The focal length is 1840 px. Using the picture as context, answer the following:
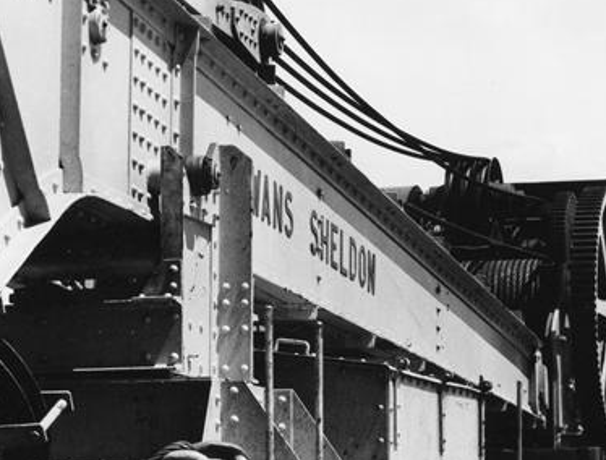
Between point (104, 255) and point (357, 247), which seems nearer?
point (104, 255)

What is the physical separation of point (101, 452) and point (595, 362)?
634 centimetres

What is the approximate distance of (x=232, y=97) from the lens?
7560mm

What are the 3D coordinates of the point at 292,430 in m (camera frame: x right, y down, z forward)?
(-0.04, 0.82, 7.55)

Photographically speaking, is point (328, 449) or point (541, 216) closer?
point (328, 449)

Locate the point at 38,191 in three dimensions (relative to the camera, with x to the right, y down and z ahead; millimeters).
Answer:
(-845, -121, 5884)

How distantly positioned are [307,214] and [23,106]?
270cm

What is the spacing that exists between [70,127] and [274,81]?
7.59 feet

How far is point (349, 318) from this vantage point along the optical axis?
29.4 ft

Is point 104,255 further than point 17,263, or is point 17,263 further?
point 104,255

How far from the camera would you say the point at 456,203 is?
541 inches

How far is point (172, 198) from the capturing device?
6705 mm

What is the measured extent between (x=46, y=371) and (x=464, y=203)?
6994 mm

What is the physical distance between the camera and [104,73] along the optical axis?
6.40m

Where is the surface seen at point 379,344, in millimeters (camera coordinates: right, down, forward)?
(411, 610, 9838)

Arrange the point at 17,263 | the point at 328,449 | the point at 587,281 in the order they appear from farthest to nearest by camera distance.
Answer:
the point at 587,281 > the point at 328,449 > the point at 17,263

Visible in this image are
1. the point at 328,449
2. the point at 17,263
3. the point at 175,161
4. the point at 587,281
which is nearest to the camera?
the point at 17,263

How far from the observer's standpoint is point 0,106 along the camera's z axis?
18.9 feet

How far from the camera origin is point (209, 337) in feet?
23.0

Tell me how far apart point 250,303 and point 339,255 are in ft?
5.37

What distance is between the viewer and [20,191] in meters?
5.88

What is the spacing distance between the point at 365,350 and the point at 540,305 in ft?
11.5

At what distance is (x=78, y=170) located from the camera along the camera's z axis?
6.13 meters
